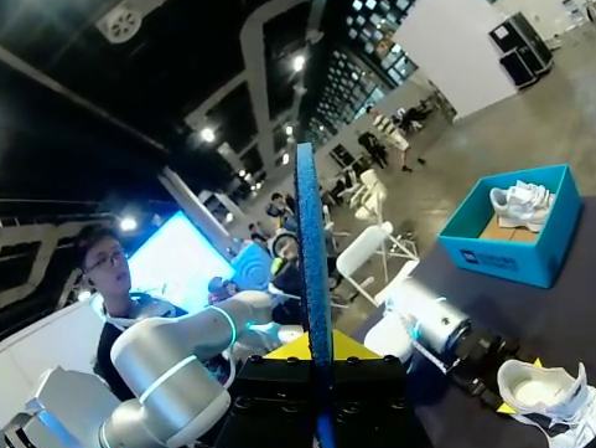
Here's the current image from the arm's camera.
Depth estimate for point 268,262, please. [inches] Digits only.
126.8
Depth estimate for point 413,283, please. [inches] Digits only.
20.1
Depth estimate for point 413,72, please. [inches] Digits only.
218.7
